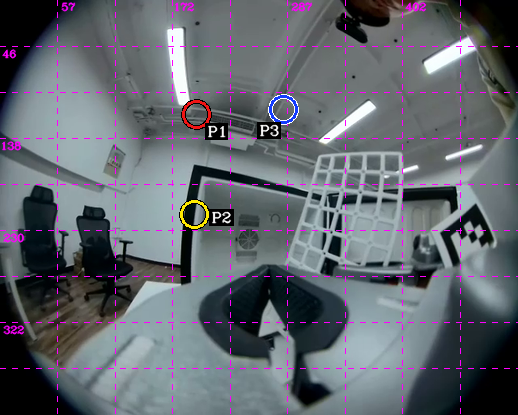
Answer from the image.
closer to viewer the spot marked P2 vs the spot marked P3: The spot marked P2
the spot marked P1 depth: 205 centimeters
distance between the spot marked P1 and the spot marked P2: 296 centimeters
